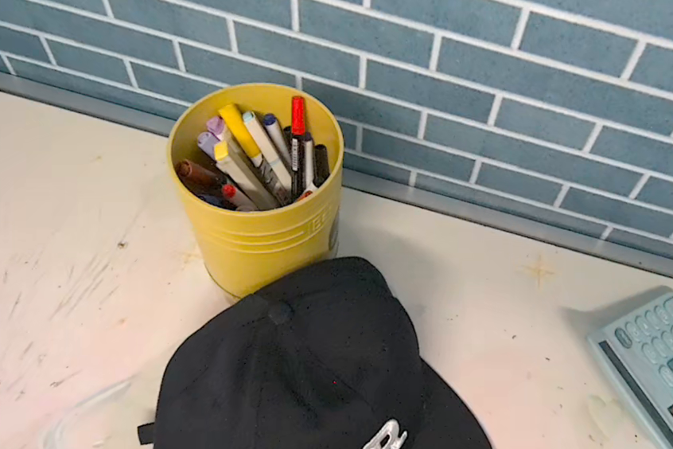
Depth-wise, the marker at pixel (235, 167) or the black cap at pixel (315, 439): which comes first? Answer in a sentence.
Checking the marker at pixel (235, 167) against the black cap at pixel (315, 439), the one with less depth is the black cap.
